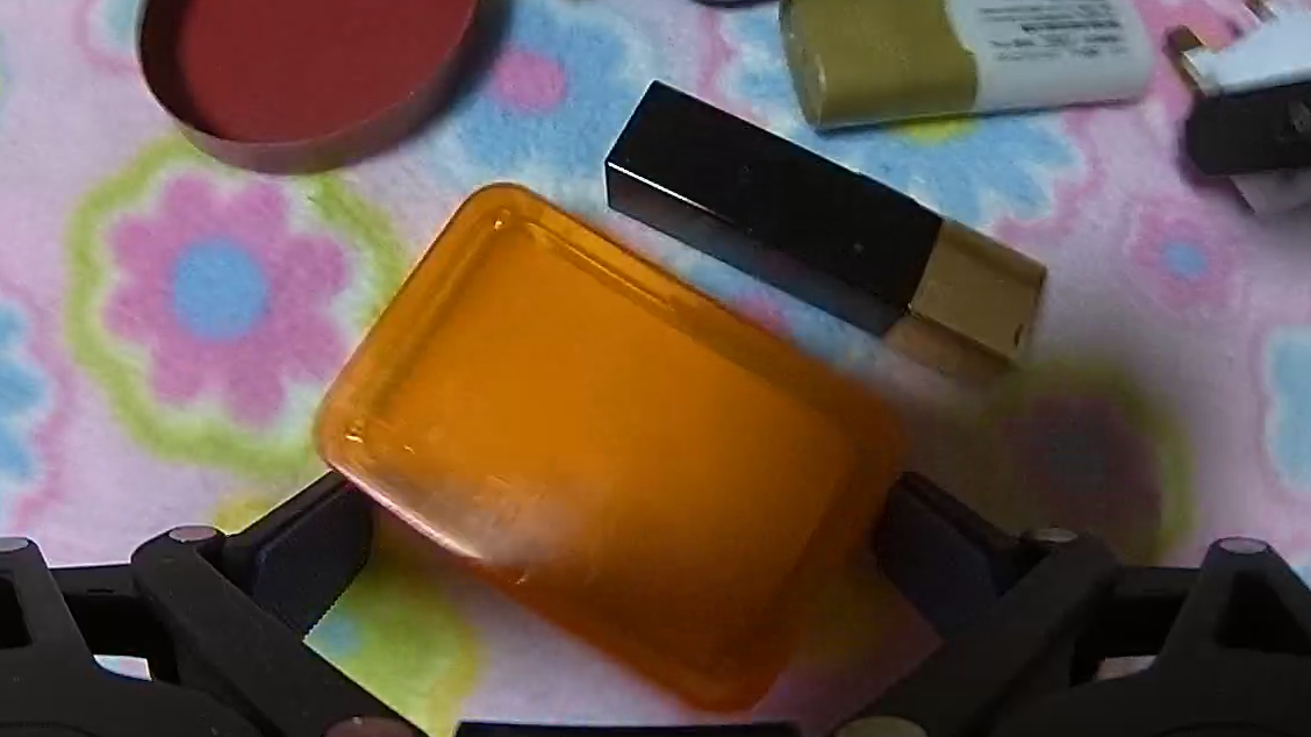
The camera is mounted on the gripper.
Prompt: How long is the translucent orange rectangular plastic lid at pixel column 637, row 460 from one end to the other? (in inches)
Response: 3 in

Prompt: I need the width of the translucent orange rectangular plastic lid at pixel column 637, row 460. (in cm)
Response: 6 cm

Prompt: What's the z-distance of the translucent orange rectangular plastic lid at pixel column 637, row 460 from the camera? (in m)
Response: 0.14 m

